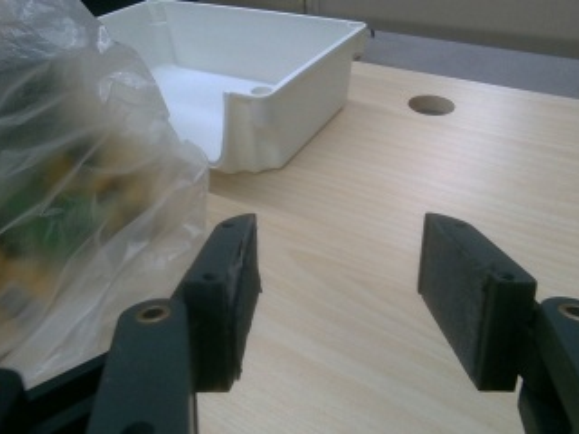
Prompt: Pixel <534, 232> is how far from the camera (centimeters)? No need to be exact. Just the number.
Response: 28

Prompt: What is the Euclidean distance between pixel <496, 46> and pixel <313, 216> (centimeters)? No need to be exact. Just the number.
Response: 143

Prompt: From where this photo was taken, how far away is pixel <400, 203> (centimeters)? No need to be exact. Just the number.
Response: 31

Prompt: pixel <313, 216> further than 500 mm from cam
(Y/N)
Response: N

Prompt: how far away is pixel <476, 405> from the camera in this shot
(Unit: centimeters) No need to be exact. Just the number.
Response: 19

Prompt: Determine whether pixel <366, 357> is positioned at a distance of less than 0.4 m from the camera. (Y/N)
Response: Y

